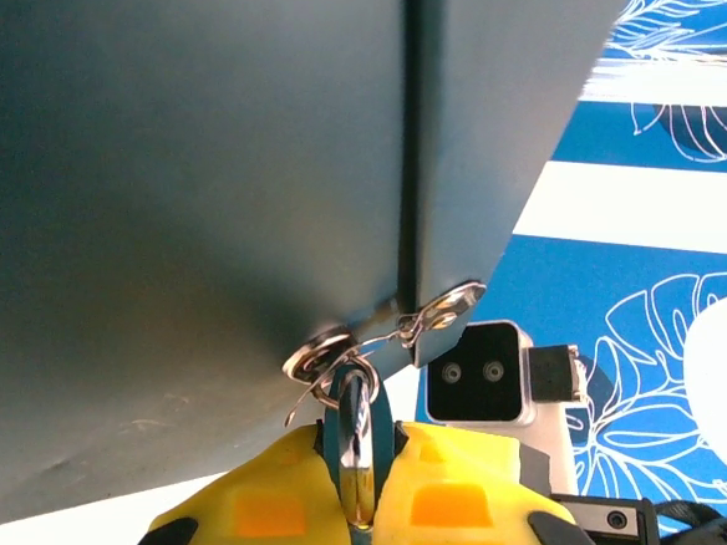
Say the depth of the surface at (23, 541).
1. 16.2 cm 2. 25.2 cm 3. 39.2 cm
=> 1
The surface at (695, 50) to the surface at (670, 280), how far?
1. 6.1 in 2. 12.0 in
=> 2
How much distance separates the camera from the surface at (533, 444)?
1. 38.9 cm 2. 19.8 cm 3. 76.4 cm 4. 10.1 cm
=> 2
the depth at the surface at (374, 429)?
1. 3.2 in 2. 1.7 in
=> 1
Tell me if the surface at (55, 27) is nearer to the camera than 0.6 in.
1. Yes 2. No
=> 2
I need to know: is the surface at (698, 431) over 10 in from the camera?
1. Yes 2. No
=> 1
